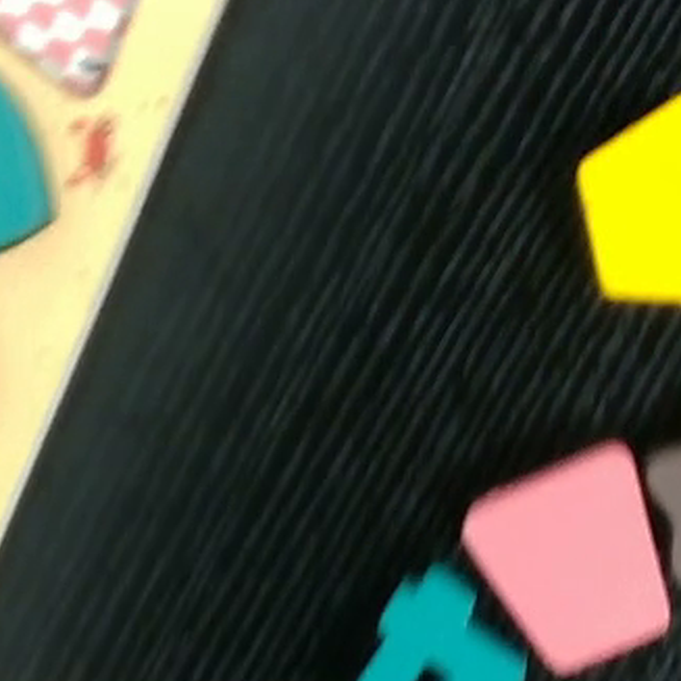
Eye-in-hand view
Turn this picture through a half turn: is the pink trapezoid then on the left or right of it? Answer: left
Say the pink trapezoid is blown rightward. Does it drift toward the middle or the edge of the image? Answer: the edge
